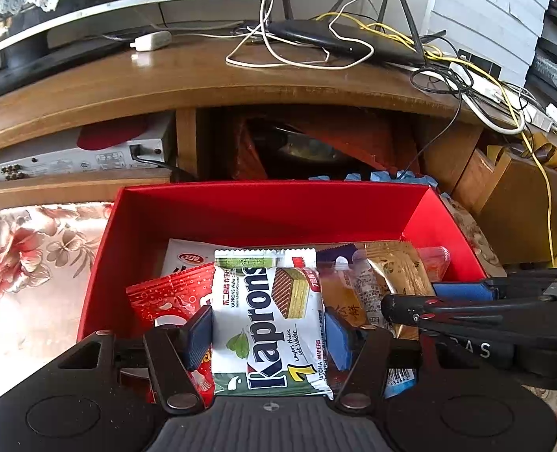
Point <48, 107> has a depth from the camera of 8.0 inches.
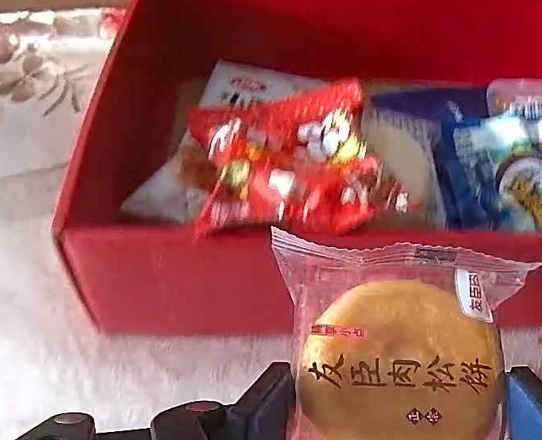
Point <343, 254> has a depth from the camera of 6.4 inches.
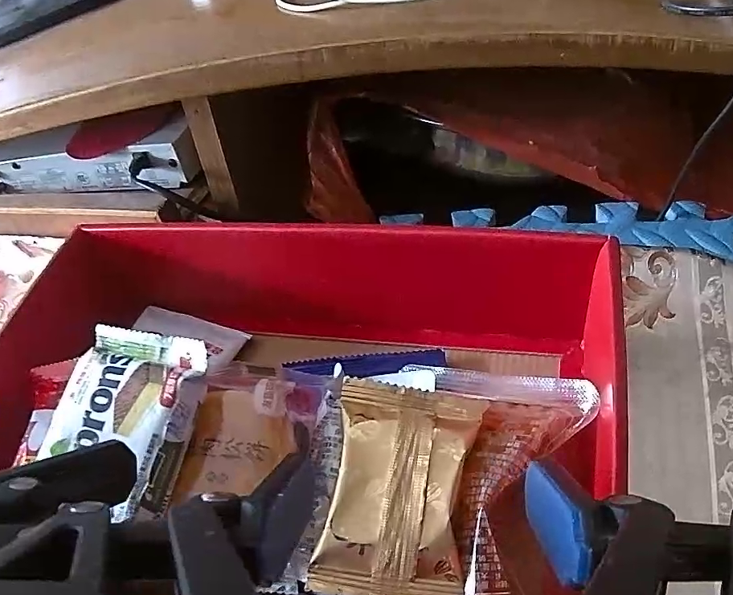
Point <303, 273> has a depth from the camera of 11.4 inches.
